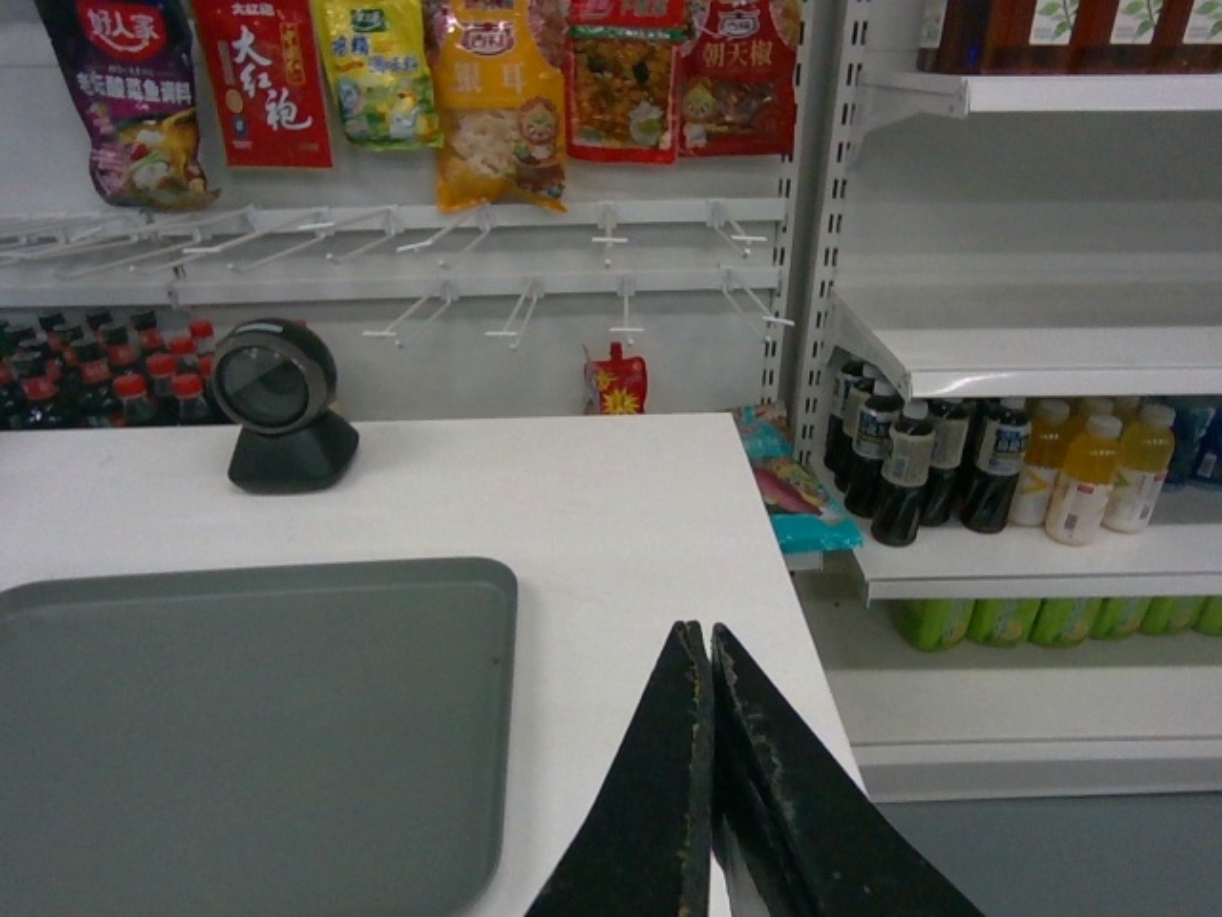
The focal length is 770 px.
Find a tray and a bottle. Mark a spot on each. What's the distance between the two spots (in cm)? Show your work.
Tray: pixel (273, 740), depth ≈ 40.7 cm
Bottle: pixel (1089, 472), depth ≈ 101.8 cm
Difference across the image ≈ 81.6 cm
Depth difference = 101.8 - 40.7 = 61.1 cm
Straight-line distance = √(difference across the image² + depth difference²) = √(81.6² + 61.1²) = 101.9 cm
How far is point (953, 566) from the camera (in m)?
1.035
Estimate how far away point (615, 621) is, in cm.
49.3
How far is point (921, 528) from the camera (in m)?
1.099
